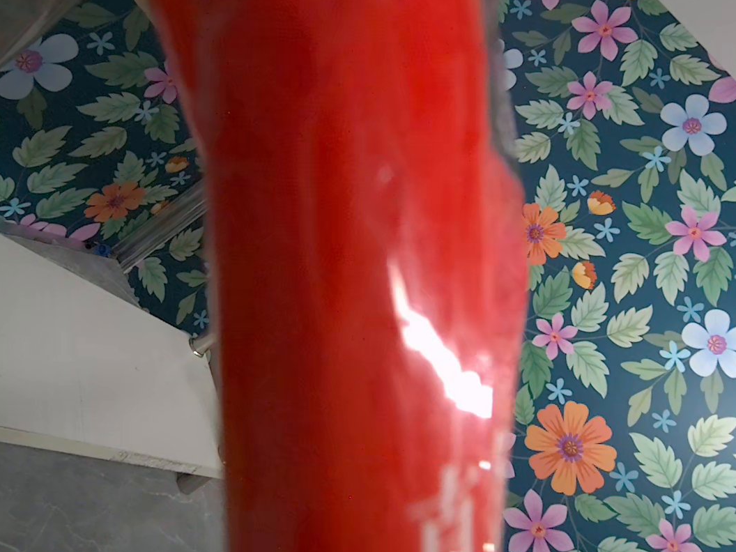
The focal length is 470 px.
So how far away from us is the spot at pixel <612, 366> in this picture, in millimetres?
679 millimetres
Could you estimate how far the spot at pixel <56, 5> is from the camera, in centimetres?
19.4 centimetres
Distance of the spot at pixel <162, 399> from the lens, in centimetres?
54.3 centimetres
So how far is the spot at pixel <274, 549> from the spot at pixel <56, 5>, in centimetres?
22.6 centimetres
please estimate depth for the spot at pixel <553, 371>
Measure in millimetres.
693 millimetres
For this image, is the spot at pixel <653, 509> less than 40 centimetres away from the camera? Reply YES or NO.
NO
